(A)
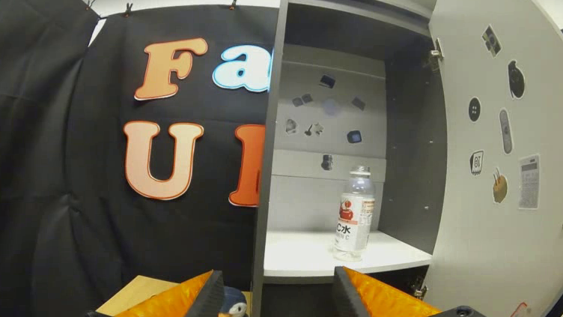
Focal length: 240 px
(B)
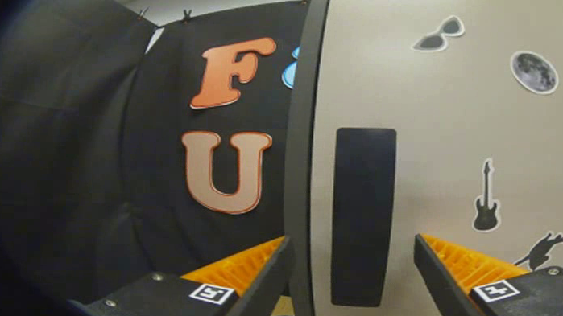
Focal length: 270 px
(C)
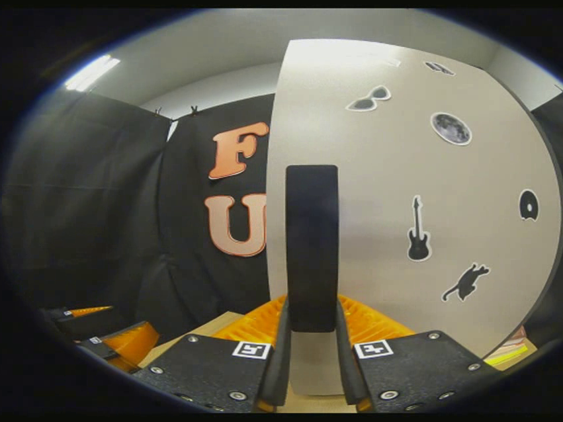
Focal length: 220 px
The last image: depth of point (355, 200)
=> 0.153m
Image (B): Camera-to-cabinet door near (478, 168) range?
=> 0.141m
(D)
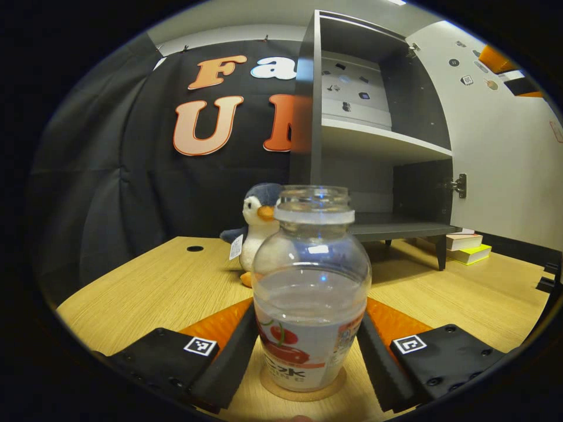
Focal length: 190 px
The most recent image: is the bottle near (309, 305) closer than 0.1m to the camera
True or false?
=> True
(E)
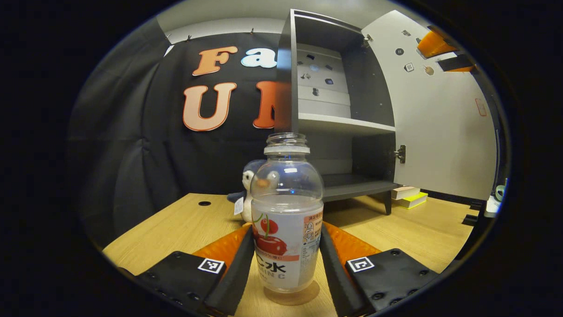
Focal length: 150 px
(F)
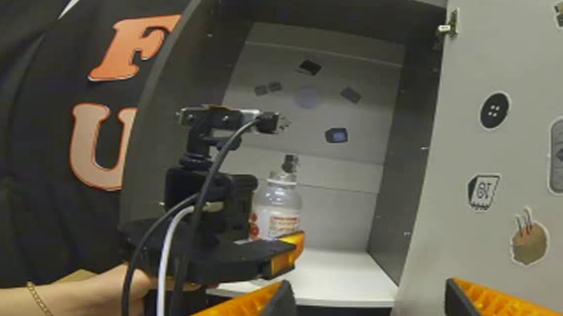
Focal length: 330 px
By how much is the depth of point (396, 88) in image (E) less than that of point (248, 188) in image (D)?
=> 0.372m
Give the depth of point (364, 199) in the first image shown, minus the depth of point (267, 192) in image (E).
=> 0.288m
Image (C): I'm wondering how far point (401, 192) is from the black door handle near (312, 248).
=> 0.089m
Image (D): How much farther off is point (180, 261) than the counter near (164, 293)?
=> 0.172m
